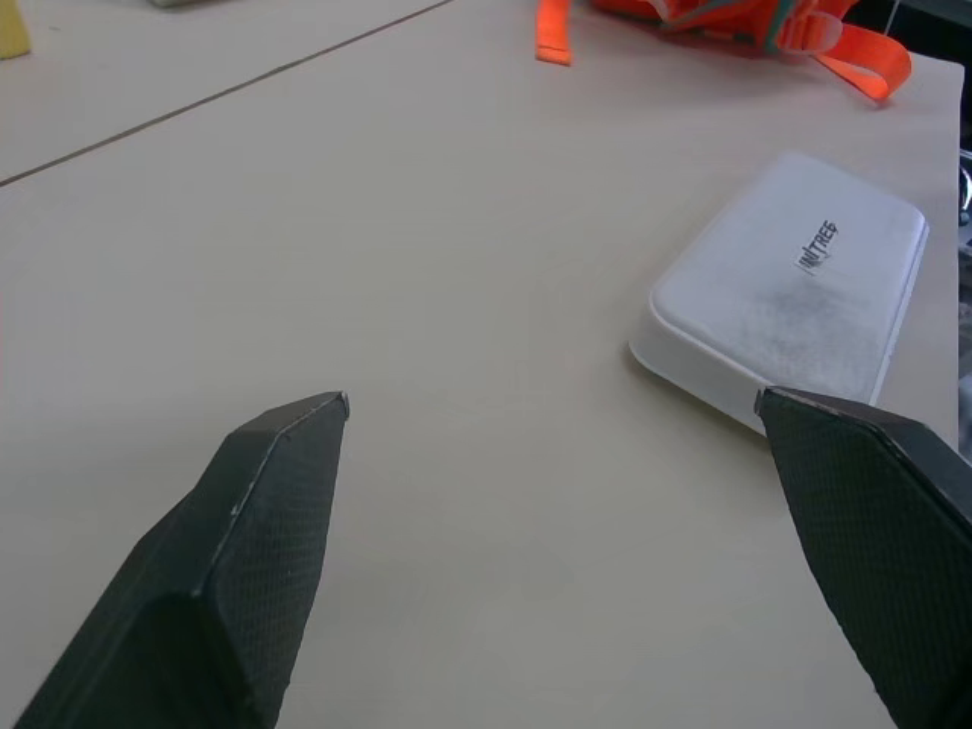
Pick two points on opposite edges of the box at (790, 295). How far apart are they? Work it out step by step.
True size ≈ 8.4 cm
Endpoints: (690, 245), (895, 348)
Size in pixels = sqrt((895 - 690)^2 + (348 - 245)^2) = 229 px
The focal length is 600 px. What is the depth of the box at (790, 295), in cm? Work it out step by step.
Distance from the camera = focal length * true size / size in pixels = 600 * 8.4 / 229 = 22.0 cm
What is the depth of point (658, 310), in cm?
20.7
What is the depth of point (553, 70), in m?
0.38
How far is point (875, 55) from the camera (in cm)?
44.8
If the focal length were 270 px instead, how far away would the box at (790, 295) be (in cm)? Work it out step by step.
Distance from the camera = focal length * true size / size in pixels = 270 * 8.4 / 229 = 9.9 cm
